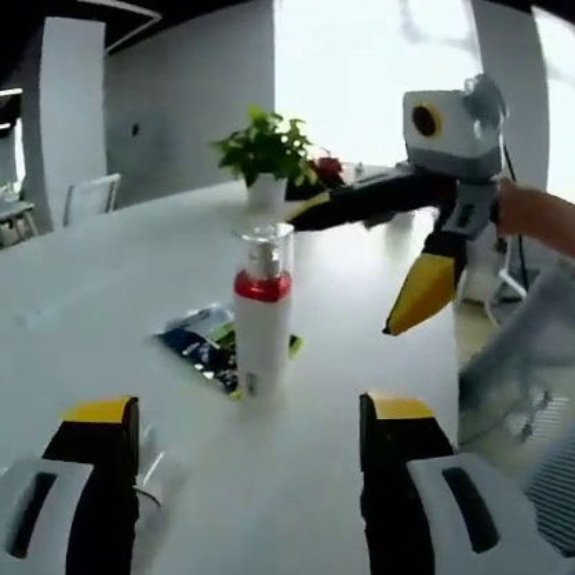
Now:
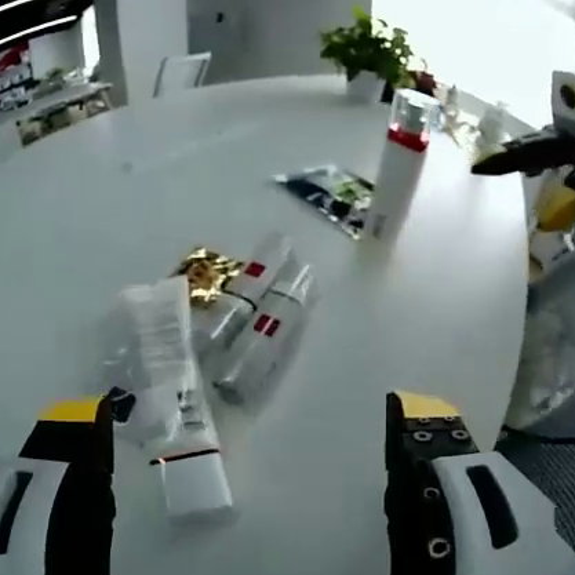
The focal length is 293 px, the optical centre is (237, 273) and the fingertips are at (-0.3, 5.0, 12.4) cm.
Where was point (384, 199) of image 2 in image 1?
[248, 357]
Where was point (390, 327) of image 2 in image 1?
[272, 501]
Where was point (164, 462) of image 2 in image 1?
out of view
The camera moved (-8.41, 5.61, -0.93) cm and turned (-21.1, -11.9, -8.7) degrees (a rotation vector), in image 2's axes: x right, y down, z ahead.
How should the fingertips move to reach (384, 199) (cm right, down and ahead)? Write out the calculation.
Same point in image 1: (248, 357)
Lens distortion: too large to triangulate
Estimated depth ~ 24.8 cm
Right of the camera ~ 13.9 cm
Down from the camera ~ -7.1 cm
From the fingertips = (right, down, depth) - fingertips = (13.9, -7.1, 24.8) - (-0.3, 5.0, 12.4) = (14.2, -12.1, 12.4) cm
If I closed now, would that point be between the fingertips? no
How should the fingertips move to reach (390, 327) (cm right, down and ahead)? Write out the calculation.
Same point in image 1: (272, 501)
Lens distortion: too large to triangulate
Estimated depth ~ 22.0 cm
Right of the camera ~ 12.9 cm
Down from the camera ~ 4.6 cm
From the fingertips = (right, down, depth) - fingertips = (12.9, 4.6, 22.0) - (-0.3, 5.0, 12.4) = (13.2, -0.4, 9.6) cm
If I closed now, would that point be between the fingertips? no
